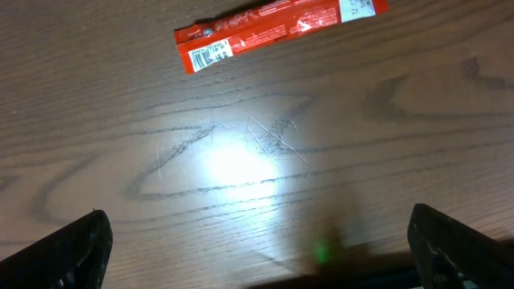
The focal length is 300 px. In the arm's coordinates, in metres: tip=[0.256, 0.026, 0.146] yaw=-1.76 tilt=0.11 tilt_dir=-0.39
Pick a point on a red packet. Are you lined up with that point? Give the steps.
Red packet: pixel (346, 0)
Going straight down, the gripper lands at: (251, 107)
Error right in the picture ≈ 0.069 m
Error up in the picture ≈ 0.082 m
Picture right, in the arm's axes = (cos(yaw), sin(yaw)) = (cos(-1.76), sin(-1.76)) = (-0.188, -0.982)
Picture up, in the arm's axes = (-sin(yaw), cos(yaw)) = (0.982, -0.188)
Move = error right × picture right + error up × picture up = 0.069 × (-0.188, -0.982) + 0.082 × (0.982, -0.188) = (0.068, -0.083) m
Goal = tip + move = (0.256, 0.026) + (0.068, -0.083) = (0.324, -0.057) m
Distance to move = √(0.068² + (-0.083)²) = 0.107 m
Lined up (within 0.02 m)? 0.107 ≥ 0.02, so no
